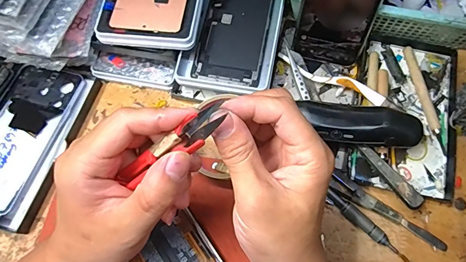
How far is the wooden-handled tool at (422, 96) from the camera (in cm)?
39.4
